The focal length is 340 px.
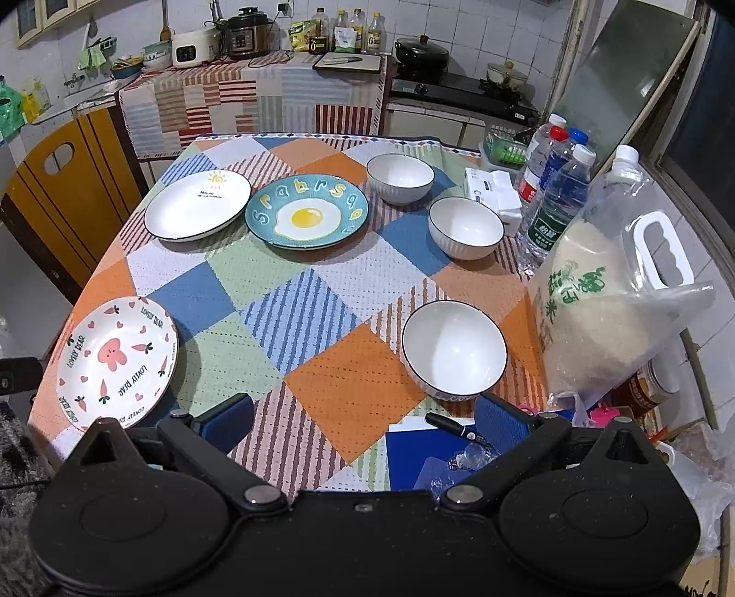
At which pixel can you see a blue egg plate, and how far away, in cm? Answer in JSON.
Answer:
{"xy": [306, 216], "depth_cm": 54.5}

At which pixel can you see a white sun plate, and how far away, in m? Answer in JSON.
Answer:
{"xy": [197, 205], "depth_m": 0.559}

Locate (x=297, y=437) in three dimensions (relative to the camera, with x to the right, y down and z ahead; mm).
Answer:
(-69, 128, 346)

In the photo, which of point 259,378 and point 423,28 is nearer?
point 259,378

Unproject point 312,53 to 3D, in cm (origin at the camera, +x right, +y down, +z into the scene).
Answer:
(-24.3, -129.1, 129.2)

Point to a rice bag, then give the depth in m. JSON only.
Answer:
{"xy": [610, 317], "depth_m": 0.289}

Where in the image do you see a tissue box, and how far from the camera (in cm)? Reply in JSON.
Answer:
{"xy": [494, 190], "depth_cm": 55.1}

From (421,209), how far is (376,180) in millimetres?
105

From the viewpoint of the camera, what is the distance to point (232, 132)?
138.2 centimetres

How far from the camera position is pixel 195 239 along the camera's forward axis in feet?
1.676

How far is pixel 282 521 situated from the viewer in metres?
0.051

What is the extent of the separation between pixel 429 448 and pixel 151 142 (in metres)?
1.897

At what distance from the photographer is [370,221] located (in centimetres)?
55.5

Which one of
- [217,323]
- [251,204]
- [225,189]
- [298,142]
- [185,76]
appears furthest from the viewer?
[185,76]

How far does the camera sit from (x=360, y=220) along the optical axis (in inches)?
20.41

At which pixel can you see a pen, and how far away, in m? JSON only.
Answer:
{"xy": [447, 424], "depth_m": 0.352}

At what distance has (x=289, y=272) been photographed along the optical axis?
0.480m

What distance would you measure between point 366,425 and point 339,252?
266 millimetres

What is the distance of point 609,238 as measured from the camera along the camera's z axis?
0.308m

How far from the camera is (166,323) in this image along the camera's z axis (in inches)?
15.19

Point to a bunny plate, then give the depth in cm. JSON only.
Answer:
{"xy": [118, 360], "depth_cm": 36.7}

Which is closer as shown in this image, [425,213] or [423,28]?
[425,213]

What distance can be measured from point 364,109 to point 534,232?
3.853 ft
